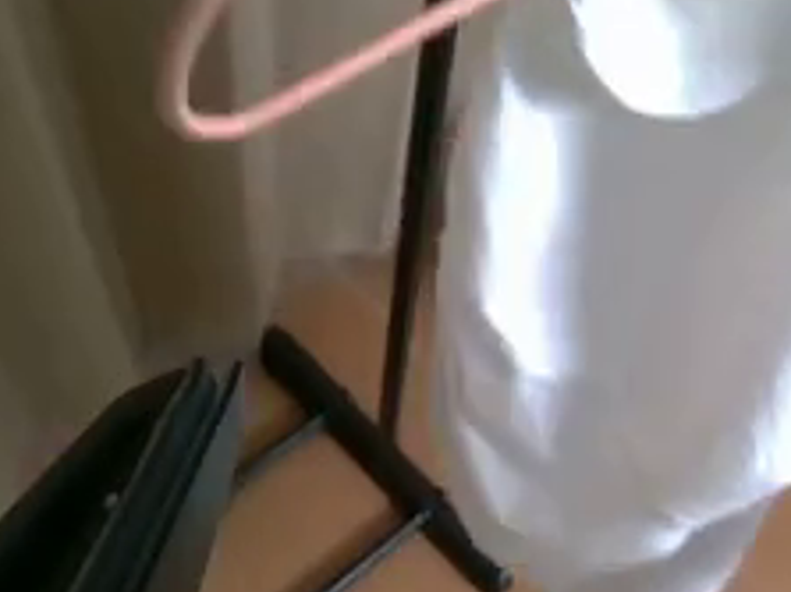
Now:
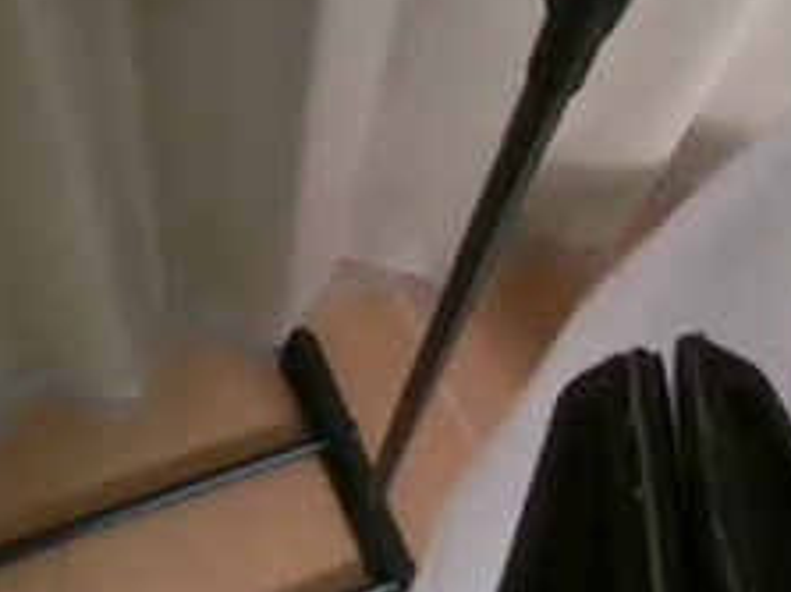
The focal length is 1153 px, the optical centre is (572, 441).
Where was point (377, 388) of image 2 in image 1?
[356, 360]
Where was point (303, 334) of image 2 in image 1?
[274, 331]
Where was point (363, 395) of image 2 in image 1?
[345, 367]
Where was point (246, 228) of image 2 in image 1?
[204, 232]
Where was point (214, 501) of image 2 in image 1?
[251, 497]
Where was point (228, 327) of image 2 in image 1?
[208, 344]
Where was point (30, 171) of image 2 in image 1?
[25, 221]
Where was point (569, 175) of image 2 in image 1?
[452, 109]
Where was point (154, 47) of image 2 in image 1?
[94, 78]
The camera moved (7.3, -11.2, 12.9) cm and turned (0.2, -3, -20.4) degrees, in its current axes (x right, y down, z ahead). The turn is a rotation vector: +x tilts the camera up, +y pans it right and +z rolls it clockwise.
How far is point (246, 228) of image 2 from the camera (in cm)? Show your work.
In image 1: (204, 232)
Lens distortion: small
Corrected for the turn = (204, 232) rotated by (-0.2, 3, 20.4) degrees = (362, 136)
Disparity in x = 362 - 246 = 116 px
Pixels from centre = 362 - 572 = -210 px
Depth = (focal length * move right - pixels from centre * move ahead) / disparity = (1153 * 7.3 - (-210) * 12.9) / 116 = (8416.9 - (-2709)) / 116 = 11125.9 / 116 = 95.9 cm
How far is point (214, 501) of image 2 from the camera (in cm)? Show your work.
In image 1: (251, 497)
Lens distortion: small
Corrected for the turn = (251, 497) rotated by (-0.2, 3, 20.4) degrees = (314, 397)
Disparity in y = 397 - 501 = -104 px
Pixels from centre = 397 - 441 = -44 px
Depth = (focal length * move down - pixels from centre * move ahead) / disparity = (1153 * (-11.2) - (-44) * 12.9) / (-104) = (-12913.6 - (-567.6)) / (-104) = -12346 / (-104) = 118.7 cm
